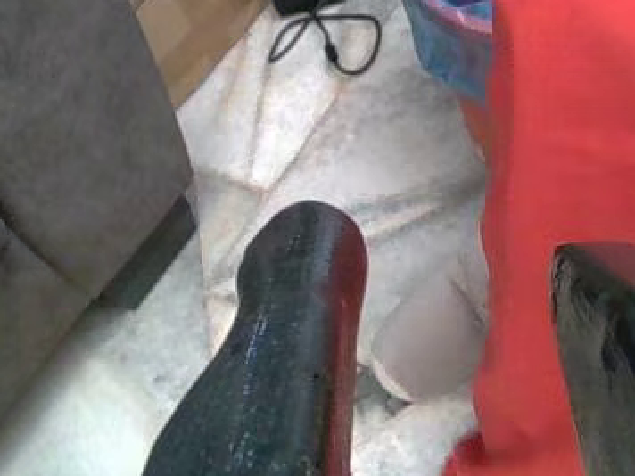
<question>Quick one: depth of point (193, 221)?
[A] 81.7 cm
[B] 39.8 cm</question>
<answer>A</answer>
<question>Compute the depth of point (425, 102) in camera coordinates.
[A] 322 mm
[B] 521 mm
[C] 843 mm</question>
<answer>C</answer>
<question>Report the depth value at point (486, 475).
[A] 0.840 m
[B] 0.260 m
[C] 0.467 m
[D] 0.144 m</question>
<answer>C</answer>
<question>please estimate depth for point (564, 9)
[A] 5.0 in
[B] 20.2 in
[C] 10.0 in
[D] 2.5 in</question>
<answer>C</answer>
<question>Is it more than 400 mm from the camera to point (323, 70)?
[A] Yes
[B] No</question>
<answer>A</answer>
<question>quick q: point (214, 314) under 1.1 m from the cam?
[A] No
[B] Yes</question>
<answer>B</answer>
